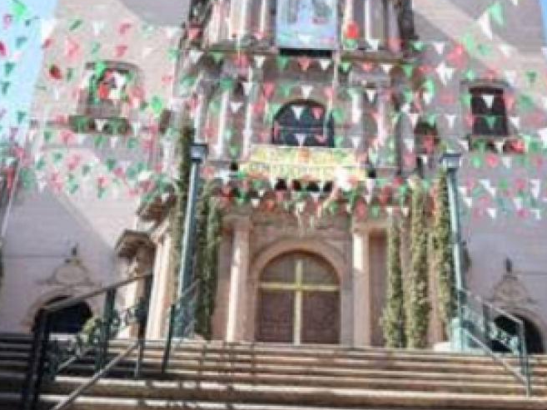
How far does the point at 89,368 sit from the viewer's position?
19.0ft

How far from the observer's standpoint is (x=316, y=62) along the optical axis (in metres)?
16.2

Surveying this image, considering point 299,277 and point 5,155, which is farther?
point 5,155

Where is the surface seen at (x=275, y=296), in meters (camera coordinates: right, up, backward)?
(0.04, -2.06, -13.31)

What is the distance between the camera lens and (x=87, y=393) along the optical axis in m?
4.93

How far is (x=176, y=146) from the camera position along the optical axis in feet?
49.2

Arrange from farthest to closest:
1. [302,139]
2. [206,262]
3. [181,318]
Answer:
1. [302,139]
2. [206,262]
3. [181,318]

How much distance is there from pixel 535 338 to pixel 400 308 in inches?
200

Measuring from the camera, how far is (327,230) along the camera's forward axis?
13.5m

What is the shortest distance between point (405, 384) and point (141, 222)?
423 inches

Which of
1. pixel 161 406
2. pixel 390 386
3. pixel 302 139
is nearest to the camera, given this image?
pixel 161 406

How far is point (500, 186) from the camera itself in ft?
53.2

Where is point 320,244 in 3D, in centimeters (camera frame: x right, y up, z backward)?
(108, -89, -1348)

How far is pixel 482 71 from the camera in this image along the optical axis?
58.7 ft

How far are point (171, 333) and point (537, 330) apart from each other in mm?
11793

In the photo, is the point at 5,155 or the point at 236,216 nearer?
the point at 236,216

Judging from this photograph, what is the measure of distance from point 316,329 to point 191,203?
4710 millimetres

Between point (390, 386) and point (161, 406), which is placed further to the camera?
point (390, 386)

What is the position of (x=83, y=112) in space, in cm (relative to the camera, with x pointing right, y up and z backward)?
(-541, 263, -1688)

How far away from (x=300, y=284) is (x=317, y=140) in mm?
4140

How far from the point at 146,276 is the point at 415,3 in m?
15.7

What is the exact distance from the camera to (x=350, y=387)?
5787mm

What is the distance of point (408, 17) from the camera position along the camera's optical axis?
19.0 metres
